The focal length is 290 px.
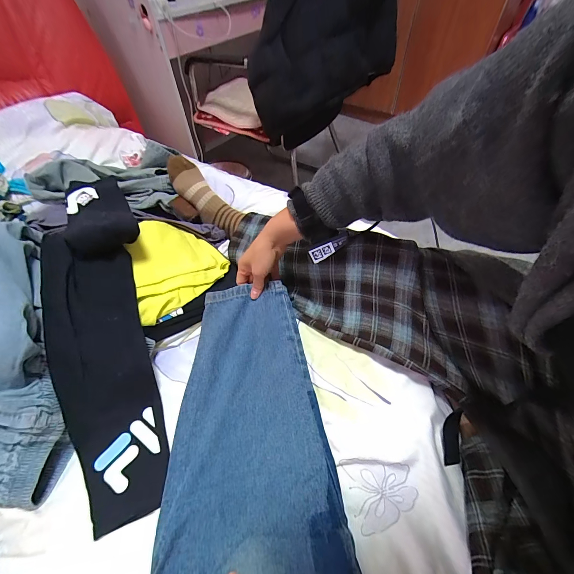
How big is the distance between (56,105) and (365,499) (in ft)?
3.79

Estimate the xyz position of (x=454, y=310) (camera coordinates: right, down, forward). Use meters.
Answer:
(0.227, 0.031, 0.387)

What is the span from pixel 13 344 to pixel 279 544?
0.39m

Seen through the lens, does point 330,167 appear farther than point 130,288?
No

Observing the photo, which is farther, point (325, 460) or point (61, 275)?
point (61, 275)

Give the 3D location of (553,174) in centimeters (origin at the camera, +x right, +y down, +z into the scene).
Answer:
(19.1, -8.1, 20.5)

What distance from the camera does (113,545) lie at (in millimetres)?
341

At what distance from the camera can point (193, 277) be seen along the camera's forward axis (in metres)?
0.53

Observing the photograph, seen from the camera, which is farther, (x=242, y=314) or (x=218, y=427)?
(x=242, y=314)

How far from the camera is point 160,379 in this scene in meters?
0.46

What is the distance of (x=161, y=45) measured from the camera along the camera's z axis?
932mm

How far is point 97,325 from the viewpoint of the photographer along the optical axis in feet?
1.39

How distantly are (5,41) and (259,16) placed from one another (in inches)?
36.10

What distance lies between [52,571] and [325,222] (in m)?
0.53

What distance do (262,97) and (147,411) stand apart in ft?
3.05

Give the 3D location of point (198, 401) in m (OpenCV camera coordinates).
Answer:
(-0.127, 0.165, 0.411)

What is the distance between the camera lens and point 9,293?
352mm

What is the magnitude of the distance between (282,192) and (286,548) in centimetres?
67.8

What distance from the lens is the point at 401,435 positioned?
39.2 cm

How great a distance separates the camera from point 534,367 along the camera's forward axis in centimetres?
34.5

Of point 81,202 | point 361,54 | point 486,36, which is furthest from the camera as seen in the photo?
point 486,36

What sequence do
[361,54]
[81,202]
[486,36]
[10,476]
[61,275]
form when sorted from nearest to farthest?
[10,476], [61,275], [81,202], [361,54], [486,36]

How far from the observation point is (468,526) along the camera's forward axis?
32.6cm
